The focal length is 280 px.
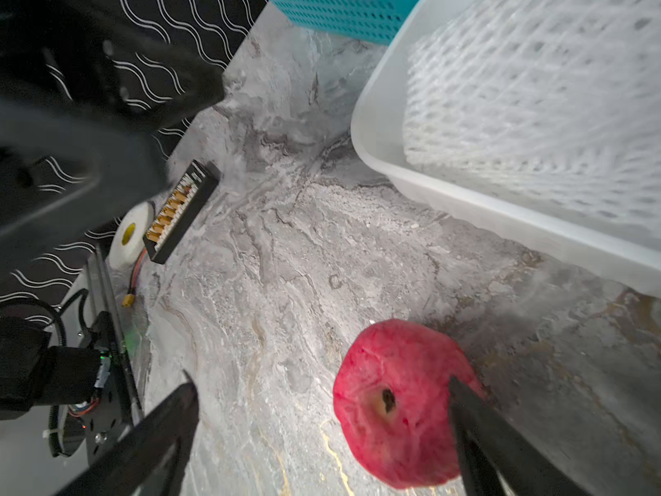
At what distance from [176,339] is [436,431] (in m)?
0.309

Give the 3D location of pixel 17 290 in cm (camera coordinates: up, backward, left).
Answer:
(-7.4, -50.0, 57.8)

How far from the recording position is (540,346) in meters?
0.156

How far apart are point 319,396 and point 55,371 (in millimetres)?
327

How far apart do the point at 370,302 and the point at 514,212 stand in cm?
11.9

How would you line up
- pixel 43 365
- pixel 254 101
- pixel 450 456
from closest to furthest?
pixel 450 456 < pixel 43 365 < pixel 254 101

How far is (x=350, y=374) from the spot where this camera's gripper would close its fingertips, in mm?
45

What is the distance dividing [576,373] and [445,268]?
82 millimetres

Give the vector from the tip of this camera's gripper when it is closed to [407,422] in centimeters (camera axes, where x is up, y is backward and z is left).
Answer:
(-1.9, -2.1, -3.3)

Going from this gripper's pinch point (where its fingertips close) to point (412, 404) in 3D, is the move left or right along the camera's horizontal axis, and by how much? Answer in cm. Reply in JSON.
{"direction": "right", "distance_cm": 3.6}

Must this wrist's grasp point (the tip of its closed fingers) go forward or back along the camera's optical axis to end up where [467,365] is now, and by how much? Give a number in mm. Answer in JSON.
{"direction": "forward", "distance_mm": 44}

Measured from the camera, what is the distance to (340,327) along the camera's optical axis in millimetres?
221

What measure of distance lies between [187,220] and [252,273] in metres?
0.161

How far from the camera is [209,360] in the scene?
11.17 inches

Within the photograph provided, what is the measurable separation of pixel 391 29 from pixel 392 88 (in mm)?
133

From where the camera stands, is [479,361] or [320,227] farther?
[320,227]

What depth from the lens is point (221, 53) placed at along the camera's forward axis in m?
0.561

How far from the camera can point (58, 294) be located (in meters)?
0.544

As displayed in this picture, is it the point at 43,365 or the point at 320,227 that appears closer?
the point at 320,227

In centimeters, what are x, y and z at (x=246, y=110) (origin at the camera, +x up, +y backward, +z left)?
(19.9, -42.5, 13.1)

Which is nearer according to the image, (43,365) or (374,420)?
(374,420)

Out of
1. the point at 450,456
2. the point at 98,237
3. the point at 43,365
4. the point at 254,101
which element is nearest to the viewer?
the point at 450,456

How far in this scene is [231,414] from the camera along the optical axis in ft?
0.813

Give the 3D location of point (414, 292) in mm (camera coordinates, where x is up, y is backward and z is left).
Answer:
(-30, -201, -60)

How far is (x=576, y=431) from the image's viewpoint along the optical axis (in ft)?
0.456

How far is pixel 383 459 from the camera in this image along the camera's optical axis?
118 mm

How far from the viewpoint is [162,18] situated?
18.87 inches
